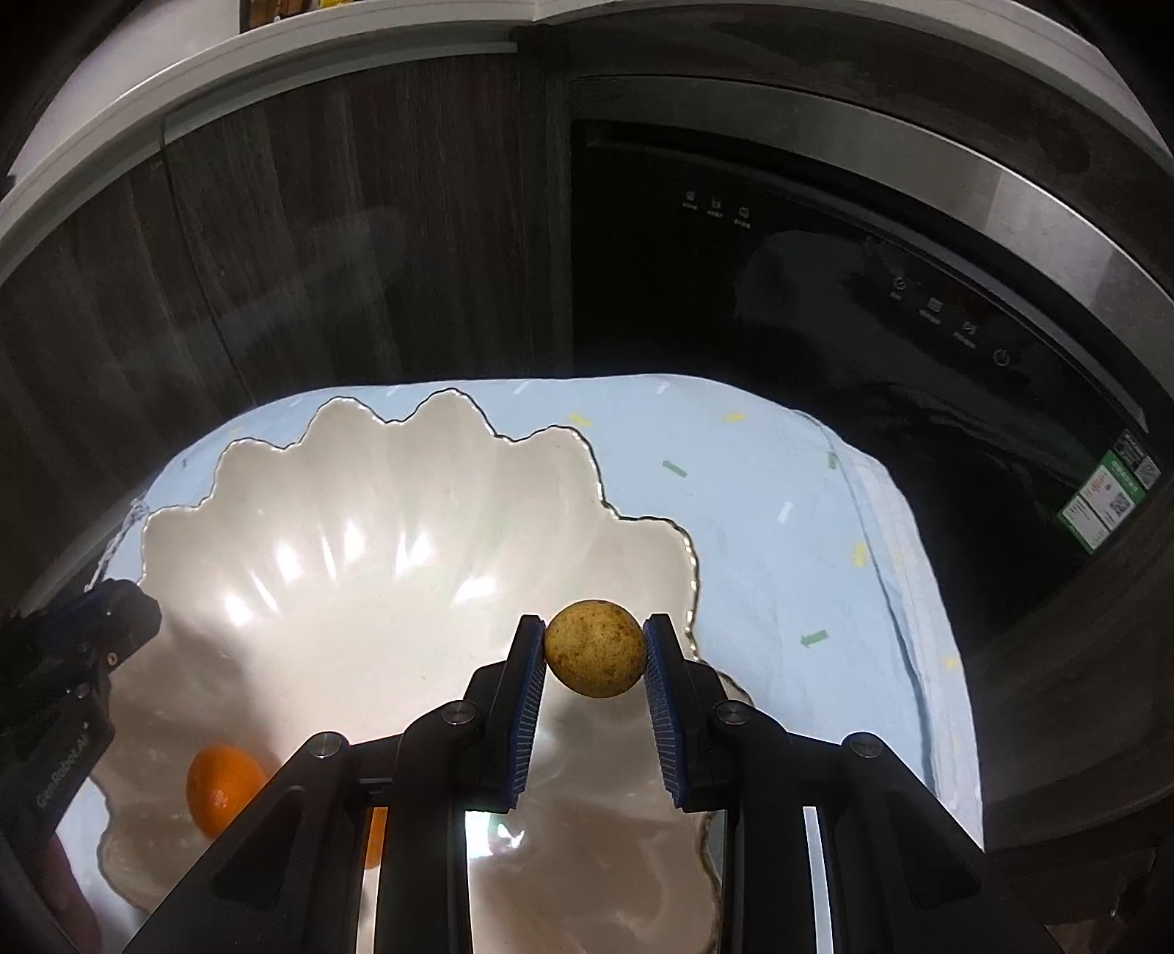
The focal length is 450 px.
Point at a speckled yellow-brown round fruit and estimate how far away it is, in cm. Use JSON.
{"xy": [593, 647], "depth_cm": 10.6}
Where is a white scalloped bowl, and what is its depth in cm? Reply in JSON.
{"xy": [344, 577], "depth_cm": 20.1}
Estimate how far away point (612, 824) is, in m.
0.127
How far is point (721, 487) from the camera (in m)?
0.244
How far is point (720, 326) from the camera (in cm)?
37.9
